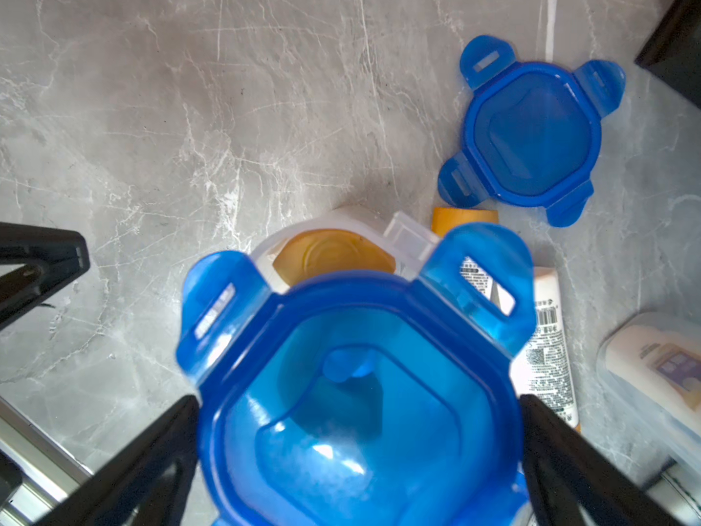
Ignoring sideways offset, the blue lid at (532,133) is ahead of the fingertips along the approach axis by 0.15 m.
To line the gripper up with the blue lid at (532,133) in its own frame, it must move 0.04 m up.
The lateral move that lines the hand up with the blue lid at (532,133) is 0.11 m right.
